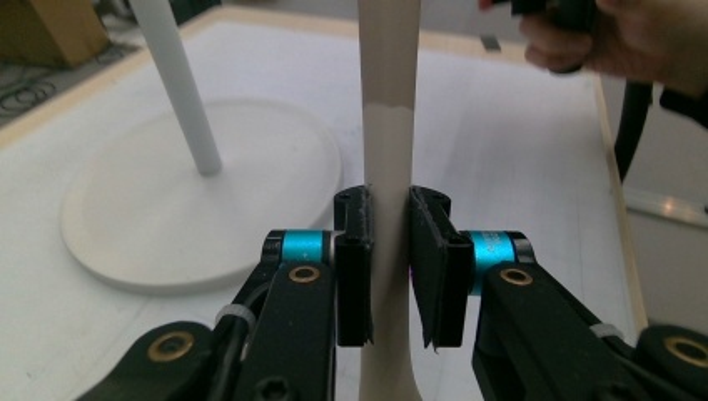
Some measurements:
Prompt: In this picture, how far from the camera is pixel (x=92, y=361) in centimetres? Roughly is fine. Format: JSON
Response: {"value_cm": 20}

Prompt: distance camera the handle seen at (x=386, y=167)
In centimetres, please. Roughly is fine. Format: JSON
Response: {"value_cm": 9}

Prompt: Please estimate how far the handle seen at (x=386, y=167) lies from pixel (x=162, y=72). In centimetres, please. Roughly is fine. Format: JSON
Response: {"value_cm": 19}

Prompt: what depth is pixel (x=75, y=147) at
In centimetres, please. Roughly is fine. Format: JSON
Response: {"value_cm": 32}

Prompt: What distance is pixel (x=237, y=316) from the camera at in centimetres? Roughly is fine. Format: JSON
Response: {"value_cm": 7}

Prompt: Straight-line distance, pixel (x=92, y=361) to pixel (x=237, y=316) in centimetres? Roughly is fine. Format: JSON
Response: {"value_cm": 19}

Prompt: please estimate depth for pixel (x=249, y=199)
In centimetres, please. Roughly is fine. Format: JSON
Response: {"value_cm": 26}

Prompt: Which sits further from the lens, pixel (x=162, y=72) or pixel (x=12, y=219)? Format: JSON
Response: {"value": "pixel (x=12, y=219)"}

